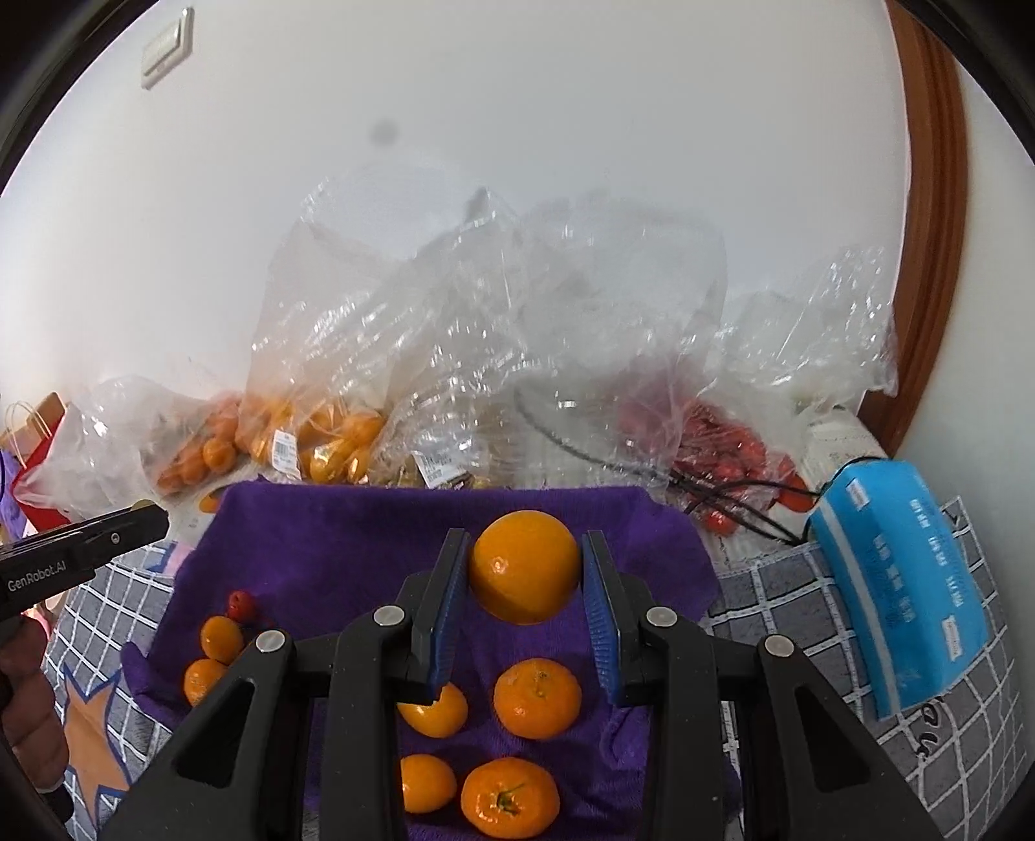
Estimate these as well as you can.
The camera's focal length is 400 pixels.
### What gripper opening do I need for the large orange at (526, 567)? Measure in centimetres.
3.2 cm

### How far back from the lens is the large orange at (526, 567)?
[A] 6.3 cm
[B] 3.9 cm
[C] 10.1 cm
[C] 10.1 cm

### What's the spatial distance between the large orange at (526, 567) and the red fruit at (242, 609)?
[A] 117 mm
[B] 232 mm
[B] 232 mm

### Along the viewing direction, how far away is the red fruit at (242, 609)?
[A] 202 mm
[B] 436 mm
[A] 202 mm

